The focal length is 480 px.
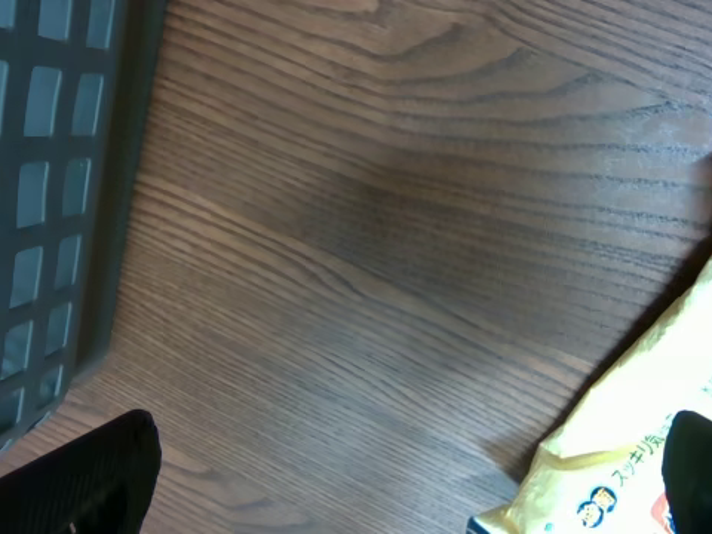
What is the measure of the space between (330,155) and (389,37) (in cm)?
6.0

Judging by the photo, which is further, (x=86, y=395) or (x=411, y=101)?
(x=86, y=395)

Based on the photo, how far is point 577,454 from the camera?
0.22 meters

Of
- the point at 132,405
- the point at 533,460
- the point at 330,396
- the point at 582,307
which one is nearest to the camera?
the point at 582,307

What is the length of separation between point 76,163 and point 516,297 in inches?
8.08

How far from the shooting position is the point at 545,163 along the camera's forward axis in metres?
0.21

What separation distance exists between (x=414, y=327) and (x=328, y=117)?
0.367ft

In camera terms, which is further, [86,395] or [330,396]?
[86,395]

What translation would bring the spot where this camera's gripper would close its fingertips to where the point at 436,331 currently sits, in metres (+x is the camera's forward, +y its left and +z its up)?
(0.147, -0.033, 0.001)

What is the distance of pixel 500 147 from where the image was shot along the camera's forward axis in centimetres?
21.3

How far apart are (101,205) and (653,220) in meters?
0.26

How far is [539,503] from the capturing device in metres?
0.21

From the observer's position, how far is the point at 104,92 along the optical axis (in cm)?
21.8

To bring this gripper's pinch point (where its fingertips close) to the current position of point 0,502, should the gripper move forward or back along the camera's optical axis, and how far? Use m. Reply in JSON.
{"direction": "back", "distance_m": 0.030}

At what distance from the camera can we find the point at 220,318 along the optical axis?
28.0 cm

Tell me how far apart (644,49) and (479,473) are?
0.22m

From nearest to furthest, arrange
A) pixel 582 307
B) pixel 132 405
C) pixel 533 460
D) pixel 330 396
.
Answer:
pixel 582 307
pixel 533 460
pixel 330 396
pixel 132 405

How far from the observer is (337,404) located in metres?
0.27

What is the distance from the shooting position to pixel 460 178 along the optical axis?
222 millimetres

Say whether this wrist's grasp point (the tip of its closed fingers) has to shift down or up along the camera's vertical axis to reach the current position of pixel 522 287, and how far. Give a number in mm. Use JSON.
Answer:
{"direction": "up", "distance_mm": 24}

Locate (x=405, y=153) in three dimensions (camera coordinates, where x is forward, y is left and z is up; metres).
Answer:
(0.227, -0.024, 0.054)

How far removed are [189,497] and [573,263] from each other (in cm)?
27.7

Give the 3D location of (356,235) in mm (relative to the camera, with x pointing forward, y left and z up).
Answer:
(244, -1, 16)

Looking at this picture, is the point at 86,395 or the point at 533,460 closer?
the point at 533,460

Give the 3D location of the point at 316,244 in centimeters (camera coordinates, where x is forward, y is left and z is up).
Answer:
(25.2, 1.9, 1.2)

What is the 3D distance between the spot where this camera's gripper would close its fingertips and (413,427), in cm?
17.4

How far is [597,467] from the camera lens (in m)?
0.21
